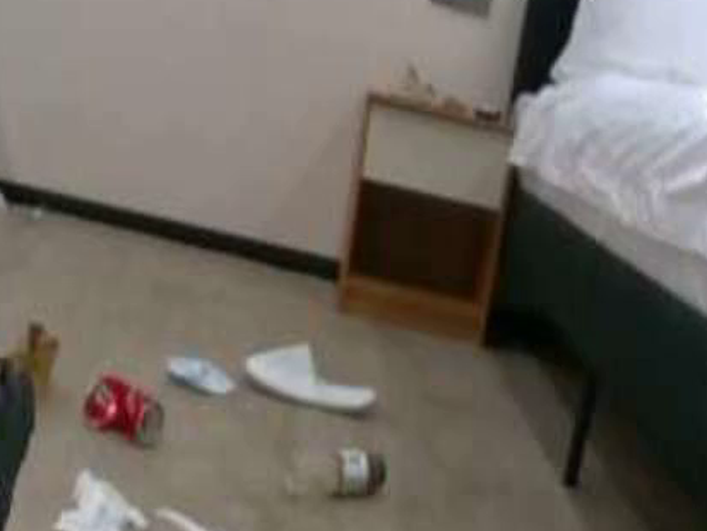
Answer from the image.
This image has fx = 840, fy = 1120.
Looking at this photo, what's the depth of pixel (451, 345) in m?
About 2.25 meters
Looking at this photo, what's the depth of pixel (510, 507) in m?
About 1.41 meters
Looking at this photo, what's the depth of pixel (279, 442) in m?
About 1.44 meters
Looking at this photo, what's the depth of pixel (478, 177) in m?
About 2.23 meters
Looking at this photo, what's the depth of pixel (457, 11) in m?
About 2.51 meters
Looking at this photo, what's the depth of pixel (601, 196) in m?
About 1.55 meters
